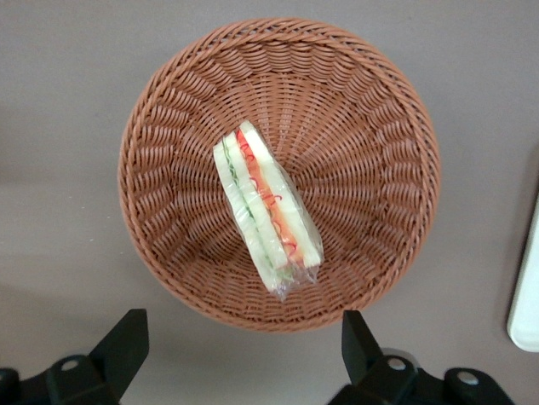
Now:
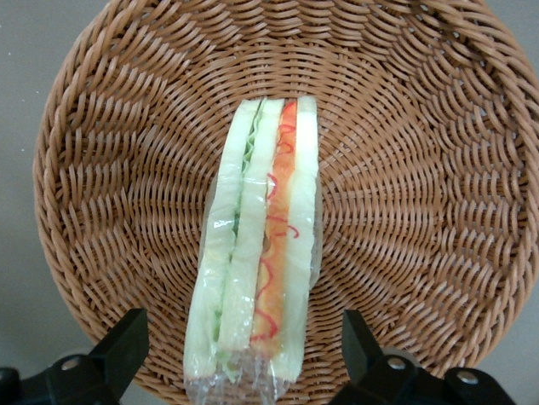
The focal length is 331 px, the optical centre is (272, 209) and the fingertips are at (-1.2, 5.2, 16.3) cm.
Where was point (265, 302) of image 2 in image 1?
[284, 238]
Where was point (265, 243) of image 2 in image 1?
[269, 212]
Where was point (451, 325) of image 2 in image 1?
[400, 231]
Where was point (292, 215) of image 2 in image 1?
[273, 190]
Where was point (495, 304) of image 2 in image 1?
[420, 209]
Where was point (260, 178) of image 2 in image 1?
[247, 182]
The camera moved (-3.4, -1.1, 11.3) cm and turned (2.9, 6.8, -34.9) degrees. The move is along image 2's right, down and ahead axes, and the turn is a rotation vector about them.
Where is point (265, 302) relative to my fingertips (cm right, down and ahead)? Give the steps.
In image 1: (284, 238)
Lens distortion: small
With the camera's turn undone = (284, 238) rotated by (-2.9, -6.8, 34.9) degrees = (223, 244)
Disparity in y = 244 - 302 = -58 px
Pixels from centre = 244 - 209 = 35 px
Depth = (focal length × move down - pixels from centre × move ahead) / disparity = (331 × (-1.1) - 35 × 11.3) / (-58) = (-364.1 - 395.5) / (-58) = -759.6 / (-58) = 13.1 cm
Right of the camera = (x - centre x) × depth / focal length = (265 - 272) × 13.1 / 331 = -0.3 cm
Down from the camera = (y - centre y) × depth / focal length = (302 - 209) × 13.1 / 331 = 3.7 cm
From the fingertips = (right, down, depth) - fingertips = (-0.3, 3.7, 13.1) - (-1.2, 5.2, 16.3) = (0.9, -1.5, -3.2) cm
Between the fingers? no
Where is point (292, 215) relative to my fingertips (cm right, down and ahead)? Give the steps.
In image 1: (273, 190)
Lens distortion: small
With the camera's turn undone = (273, 190) rotated by (-2.9, -6.8, 34.9) degrees = (242, 198)
Disparity in x = 242 - 292 = -50 px
Pixels from centre = 242 - 272 = -30 px
Depth = (focal length × move right - pixels from centre × move ahead) / disparity = (331 × (-3.4) - (-30) × 11.3) / (-50) = (-1125.4 - (-339)) / (-50) = -786.4 / (-50) = 15.7 cm
Right of the camera = (x - centre x) × depth / focal length = (292 - 272) × 15.7 / 331 = 0.9 cm
Down from the camera = (y - centre y) × depth / focal length = (215 - 209) × 15.7 / 331 = 0.3 cm
From the fingertips = (right, down, depth) - fingertips = (0.9, 0.3, 15.7) - (-1.2, 5.2, 16.3) = (2.1, -4.9, -0.6) cm
Between the fingers? no
